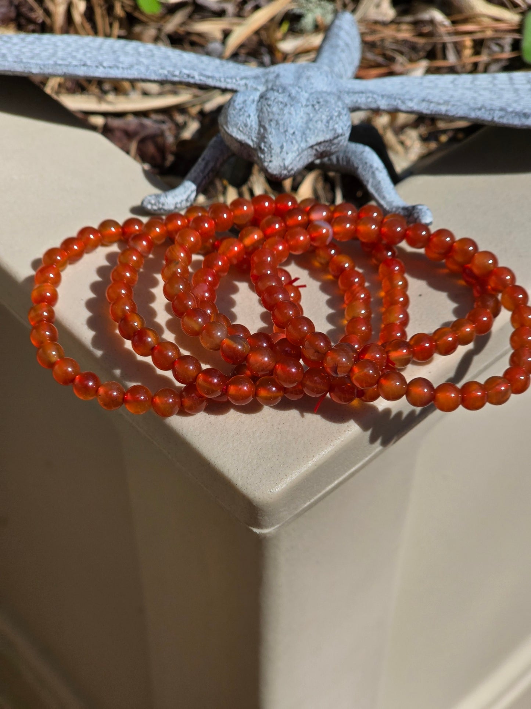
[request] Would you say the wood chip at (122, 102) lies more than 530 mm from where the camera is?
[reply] no
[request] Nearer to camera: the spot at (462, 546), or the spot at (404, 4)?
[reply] Looks like the spot at (462, 546).
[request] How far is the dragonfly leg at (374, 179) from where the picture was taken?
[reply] 279 mm, roughly.
